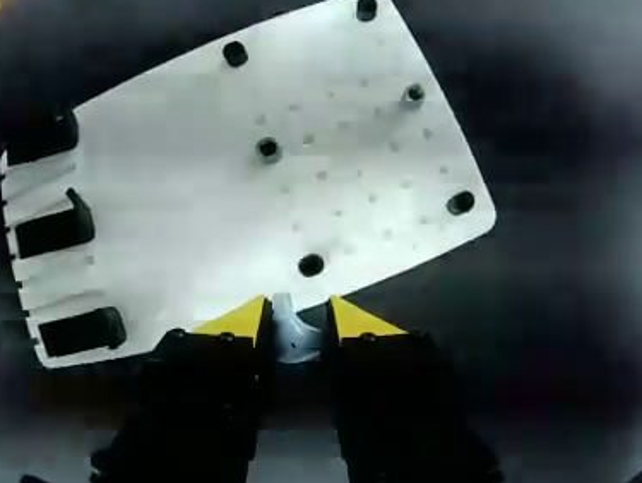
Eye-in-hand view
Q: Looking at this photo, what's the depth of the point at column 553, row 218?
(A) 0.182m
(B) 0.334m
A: (A) 0.182m
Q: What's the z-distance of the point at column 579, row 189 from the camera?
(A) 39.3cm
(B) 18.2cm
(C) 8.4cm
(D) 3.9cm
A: (B) 18.2cm
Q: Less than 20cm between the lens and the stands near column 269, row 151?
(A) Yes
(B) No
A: (A) Yes
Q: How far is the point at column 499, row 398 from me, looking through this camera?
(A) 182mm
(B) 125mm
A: (A) 182mm
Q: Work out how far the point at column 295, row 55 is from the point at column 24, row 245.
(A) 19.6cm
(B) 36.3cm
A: (A) 19.6cm
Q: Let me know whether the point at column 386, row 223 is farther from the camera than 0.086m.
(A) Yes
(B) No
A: (A) Yes
